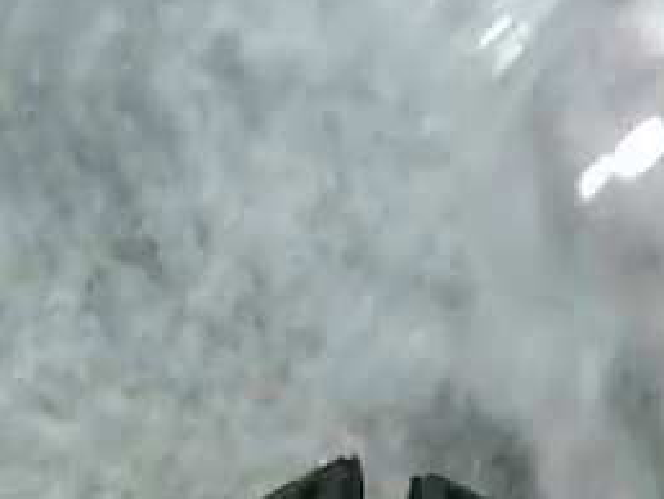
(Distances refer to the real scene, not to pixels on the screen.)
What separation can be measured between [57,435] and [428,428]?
0.05 meters

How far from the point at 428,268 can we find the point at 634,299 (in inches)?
1.06

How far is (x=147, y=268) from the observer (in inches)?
5.87

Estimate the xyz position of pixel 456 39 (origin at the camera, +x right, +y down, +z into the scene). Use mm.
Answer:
(15, -25, 139)

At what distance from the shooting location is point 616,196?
0.14 m

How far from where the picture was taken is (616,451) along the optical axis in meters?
0.15

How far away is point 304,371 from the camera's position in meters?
0.15

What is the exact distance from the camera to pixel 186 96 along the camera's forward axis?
143 mm

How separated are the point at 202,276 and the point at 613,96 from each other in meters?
0.06

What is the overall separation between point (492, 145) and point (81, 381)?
0.201 ft

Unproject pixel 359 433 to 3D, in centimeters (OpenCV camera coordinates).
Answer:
(0.4, 2.5, 15.4)

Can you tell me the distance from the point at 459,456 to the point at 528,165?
4.0 centimetres

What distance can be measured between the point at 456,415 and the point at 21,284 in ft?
0.19

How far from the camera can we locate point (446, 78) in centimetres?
14.1

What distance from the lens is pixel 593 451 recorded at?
153 millimetres

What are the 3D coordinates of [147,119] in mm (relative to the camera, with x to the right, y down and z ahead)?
(-22, -16, 144)

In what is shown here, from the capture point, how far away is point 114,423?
0.508 feet

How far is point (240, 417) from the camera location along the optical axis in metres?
0.15
